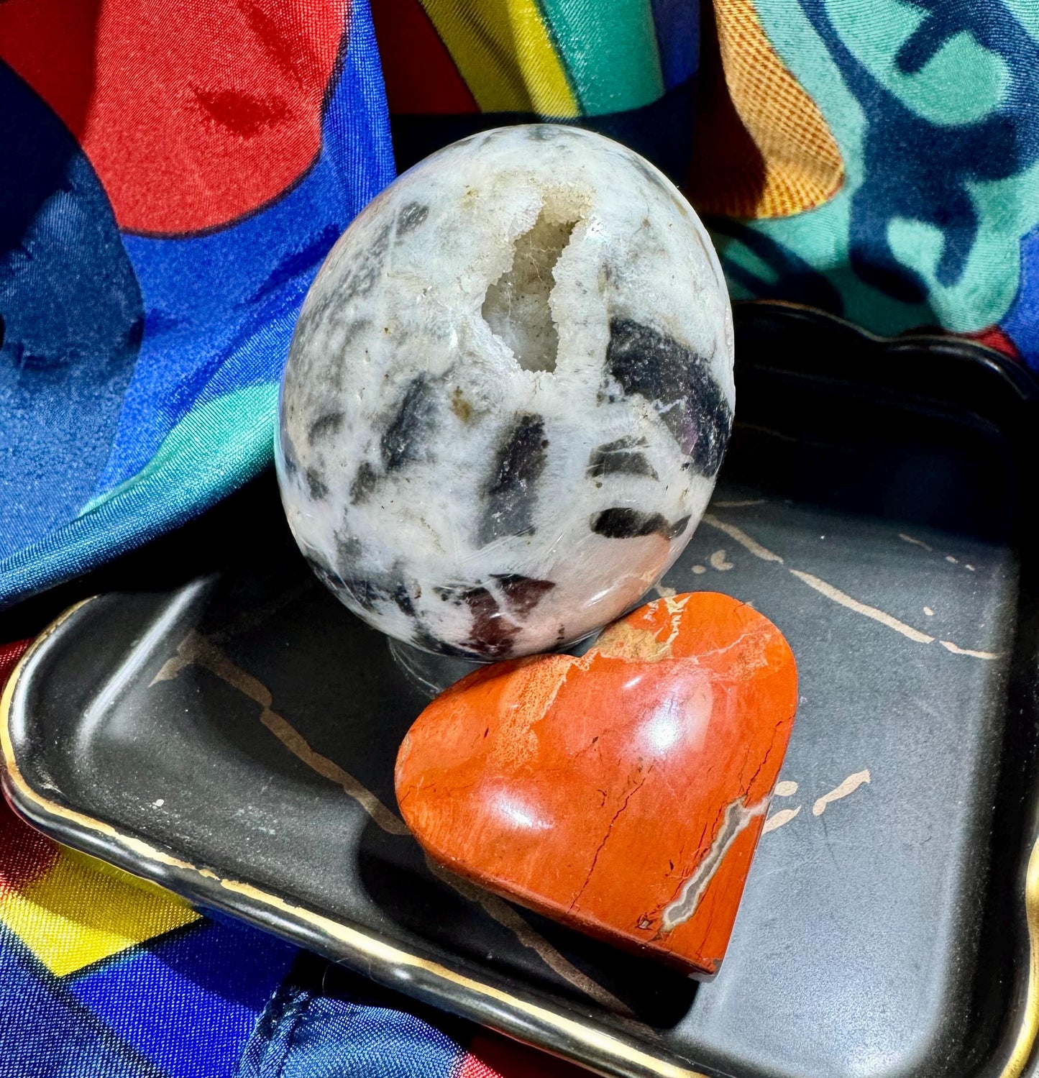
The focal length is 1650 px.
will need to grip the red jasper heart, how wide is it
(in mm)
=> roughly 48 mm
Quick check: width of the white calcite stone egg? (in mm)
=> roughly 51 mm
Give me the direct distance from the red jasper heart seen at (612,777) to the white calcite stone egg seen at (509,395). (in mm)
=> roughly 47 mm
